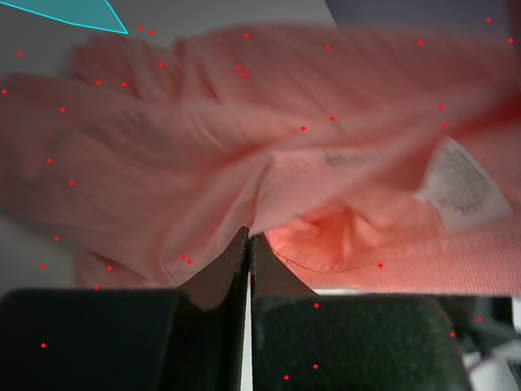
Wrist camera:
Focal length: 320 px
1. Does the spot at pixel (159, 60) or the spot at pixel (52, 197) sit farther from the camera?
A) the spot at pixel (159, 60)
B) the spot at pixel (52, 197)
A
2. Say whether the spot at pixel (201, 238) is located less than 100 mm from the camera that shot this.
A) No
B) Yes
A
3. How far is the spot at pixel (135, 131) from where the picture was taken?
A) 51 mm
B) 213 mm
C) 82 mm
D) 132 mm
B
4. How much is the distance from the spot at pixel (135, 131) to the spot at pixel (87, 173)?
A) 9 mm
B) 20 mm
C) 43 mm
C
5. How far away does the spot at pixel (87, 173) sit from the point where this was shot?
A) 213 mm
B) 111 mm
A
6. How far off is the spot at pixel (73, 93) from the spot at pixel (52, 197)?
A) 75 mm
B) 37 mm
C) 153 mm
A
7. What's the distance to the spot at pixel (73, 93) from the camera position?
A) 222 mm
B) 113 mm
A
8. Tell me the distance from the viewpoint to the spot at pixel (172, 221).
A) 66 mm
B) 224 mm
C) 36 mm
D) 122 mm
B
